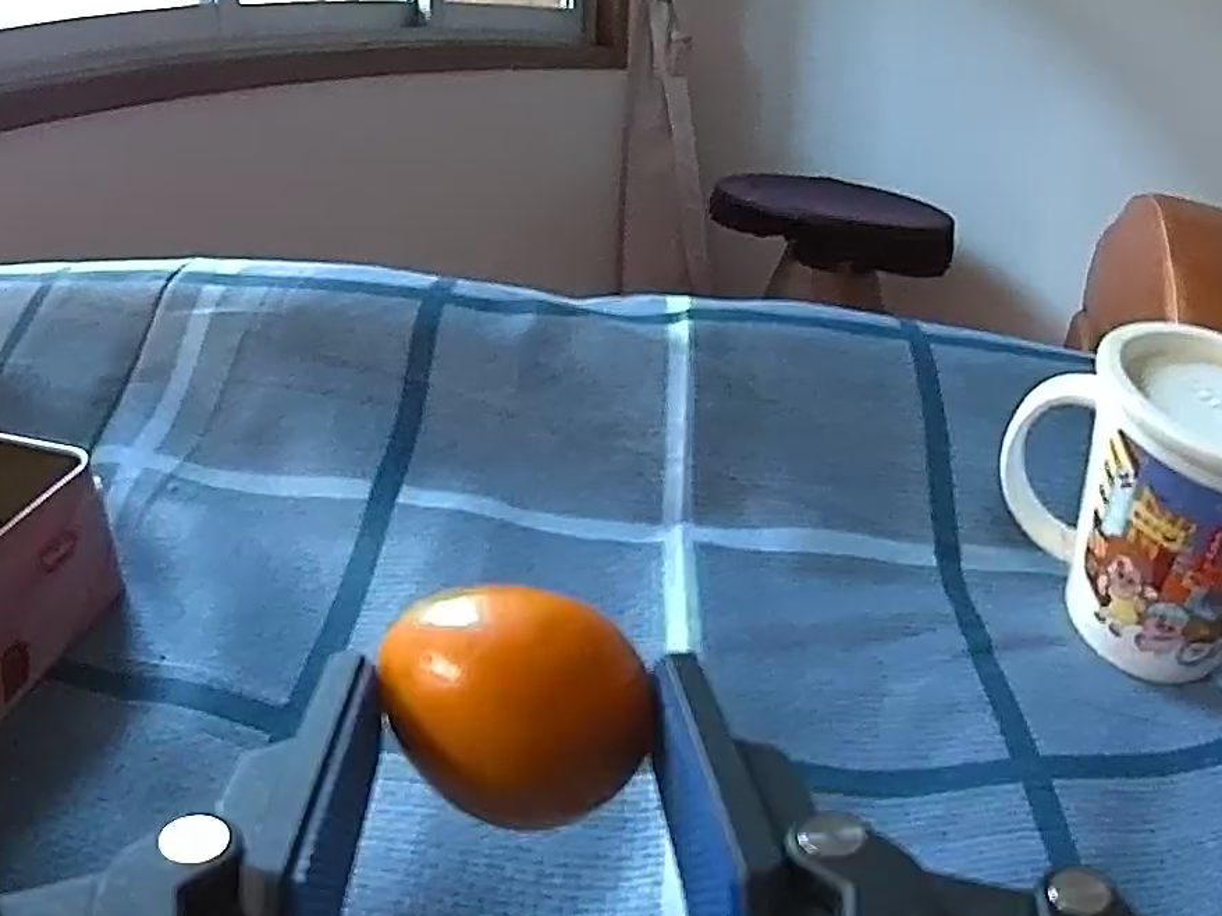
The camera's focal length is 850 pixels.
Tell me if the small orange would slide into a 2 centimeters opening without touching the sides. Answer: Nope
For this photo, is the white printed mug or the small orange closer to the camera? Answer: The small orange
